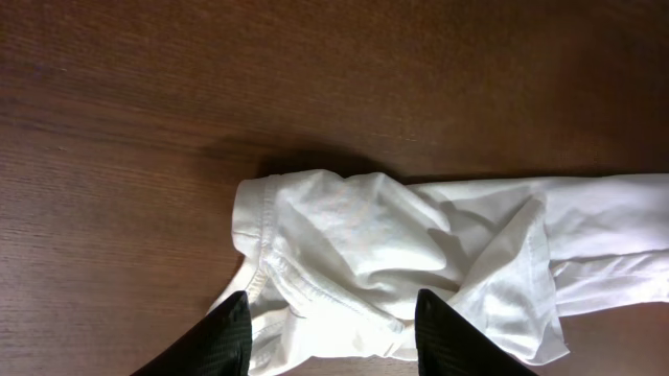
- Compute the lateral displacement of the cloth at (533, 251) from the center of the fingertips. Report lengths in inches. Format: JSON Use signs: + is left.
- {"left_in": -6.4}
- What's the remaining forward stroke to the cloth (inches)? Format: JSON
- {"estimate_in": 6.1}
